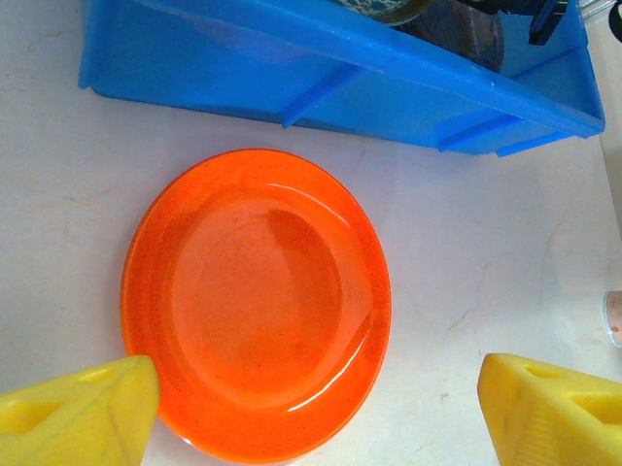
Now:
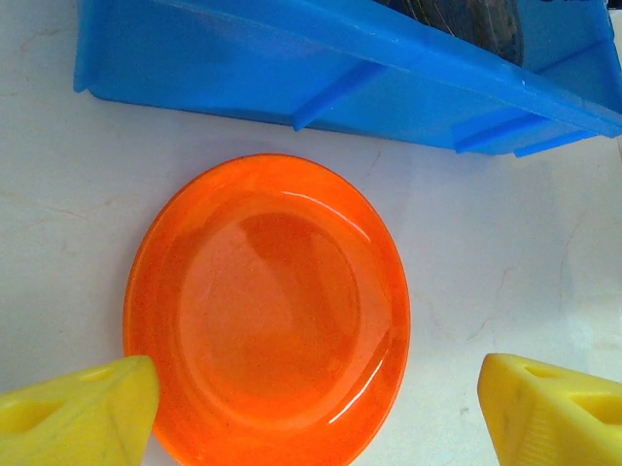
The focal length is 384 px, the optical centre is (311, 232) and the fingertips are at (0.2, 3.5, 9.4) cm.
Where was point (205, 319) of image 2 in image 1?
[196, 300]
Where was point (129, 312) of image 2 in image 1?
[126, 292]
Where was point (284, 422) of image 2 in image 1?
[270, 397]
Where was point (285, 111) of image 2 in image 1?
[273, 109]
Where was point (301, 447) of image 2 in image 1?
[286, 419]
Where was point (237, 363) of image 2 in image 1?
[226, 342]
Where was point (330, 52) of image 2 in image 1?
[312, 55]
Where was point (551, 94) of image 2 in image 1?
[521, 96]
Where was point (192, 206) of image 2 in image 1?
[183, 196]
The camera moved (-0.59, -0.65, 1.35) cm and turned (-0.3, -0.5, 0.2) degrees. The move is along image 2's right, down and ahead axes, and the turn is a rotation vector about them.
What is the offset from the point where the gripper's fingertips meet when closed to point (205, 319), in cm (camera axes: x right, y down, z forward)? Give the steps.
In image 1: (196, 300)
Lens distortion: small
With the camera's turn undone = (196, 300) rotated by (0.3, 0.5, -0.2) degrees = (200, 298)
Shift in y = 298 - 319 = -21 px
Pixels from centre = 298 - 232 = 66 px
Depth = (focal length * move down - pixels from centre * move ahead) / shift = (384 * (-0.65) - 66 * 1.35) / (-21) = (-249.6 - 89.1) / (-21) = -338.7 / (-21) = 16.1 cm
Right of the camera = (x - centre x) * depth / focal length = (205 - 311) * 16.1 / 384 = -4.4 cm
Down from the camera = (y - centre y) * depth / focal length = (319 - 232) * 16.1 / 384 = 3.6 cm
Offset = (right, down, depth) - fingertips = (-4.4, 3.6, 16.1) - (0.2, 3.5, 9.4) = (-4.6, 0.1, 6.7) cm
Between the fingers? no
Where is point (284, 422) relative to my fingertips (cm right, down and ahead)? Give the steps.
In image 1: (270, 397)
Lens distortion: small
With the camera's turn undone = (270, 397) rotated by (0.3, 0.5, -0.2) degrees = (274, 395)
Shift in y = 395 - 422 = -27 px
Pixels from centre = 395 - 232 = 163 px
Depth = (focal length * move down - pixels from centre * move ahead) / shift = (384 * (-0.65) - 163 * 1.35) / (-27) = (-249.6 - 220.05) / (-27) = -469.65 / (-27) = 17.4 cm
Right of the camera = (x - centre x) * depth / focal length = (284 - 311) * 17.4 / 384 = -1.2 cm
Down from the camera = (y - centre y) * depth / focal length = (422 - 232) * 17.4 / 384 = 8.6 cm
Offset = (right, down, depth) - fingertips = (-1.2, 8.6, 17.4) - (0.2, 3.5, 9.4) = (-1.4, 5.1, 8.0) cm
Between the fingers? no
